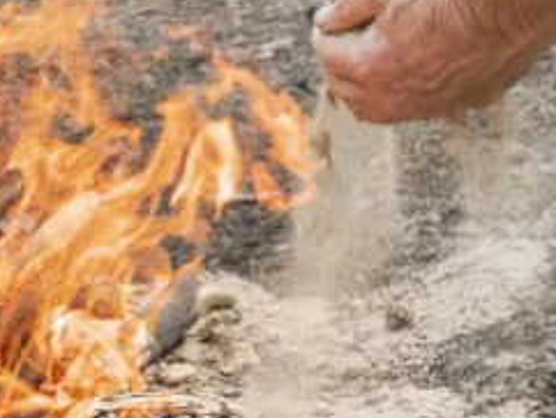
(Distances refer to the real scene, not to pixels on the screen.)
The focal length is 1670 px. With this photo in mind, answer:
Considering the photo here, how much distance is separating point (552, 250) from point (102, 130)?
5.49 feet

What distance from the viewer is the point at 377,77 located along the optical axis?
2810mm

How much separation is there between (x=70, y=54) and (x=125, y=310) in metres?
2.37

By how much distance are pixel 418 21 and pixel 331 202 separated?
192 centimetres

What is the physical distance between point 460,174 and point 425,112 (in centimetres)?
202

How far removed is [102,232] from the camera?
4.12 meters

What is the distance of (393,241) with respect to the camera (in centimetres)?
455

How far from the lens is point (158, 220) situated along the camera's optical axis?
180 inches

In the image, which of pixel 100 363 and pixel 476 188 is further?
pixel 476 188

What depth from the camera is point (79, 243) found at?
4.03m

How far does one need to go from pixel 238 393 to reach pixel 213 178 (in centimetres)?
127

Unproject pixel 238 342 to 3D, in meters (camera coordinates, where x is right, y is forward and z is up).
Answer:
(-0.10, 4.07, -0.33)

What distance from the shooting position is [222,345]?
4065mm

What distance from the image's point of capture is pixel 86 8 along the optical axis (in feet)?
21.8

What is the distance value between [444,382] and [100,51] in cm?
285

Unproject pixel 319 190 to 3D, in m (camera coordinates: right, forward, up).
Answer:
(0.11, 4.56, 0.05)

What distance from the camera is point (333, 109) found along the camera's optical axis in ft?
11.4

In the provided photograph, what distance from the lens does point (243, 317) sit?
13.8 feet

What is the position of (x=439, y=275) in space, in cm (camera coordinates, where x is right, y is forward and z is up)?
(40, 430, -17)
